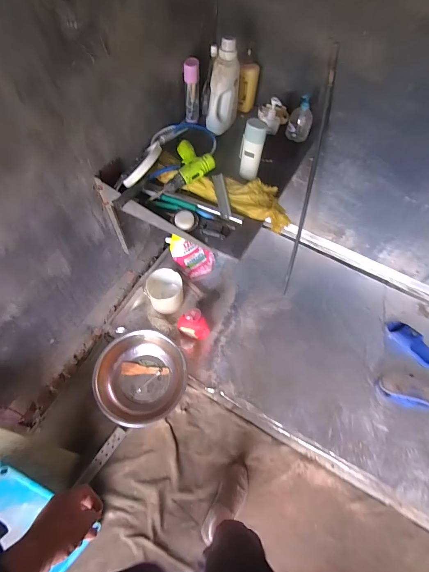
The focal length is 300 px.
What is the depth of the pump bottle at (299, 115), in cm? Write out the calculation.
Opposite edges: (308, 95), (294, 142)
Actual size ≈ 18.1 cm
Apparent size = √((308 - 294)² + (142 - 95)²) = 49 px
Depth = focal length · actual size / apparent size = 300 · 18.1 / 49 = 110.8 cm
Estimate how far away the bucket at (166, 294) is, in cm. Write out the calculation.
Opposite edges: (163, 267), (163, 314)
Actual size ≈ 21.6 cm
Apparent size = 314 - 267 = 47 px
Depth = focal length · actual size / apparent size = 300 · 21.6 / 47 = 137.9 cm
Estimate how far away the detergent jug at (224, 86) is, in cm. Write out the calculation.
Opposite edges: (230, 37), (219, 135)
Actual size ≈ 34.5 cm
Apparent size = √((230 - 219)² + (135 - 37)²) = 99 px
Depth = focal length · actual size / apparent size = 300 · 34.5 / 99 = 104.5 cm
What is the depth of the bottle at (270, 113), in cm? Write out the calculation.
Opposite edges: (273, 96), (273, 135)
Actual size ≈ 13.9 cm
Apparent size = 135 - 96 = 39 px
Depth = focal length · actual size / apparent size = 300 · 13.9 / 39 = 106.9 cm
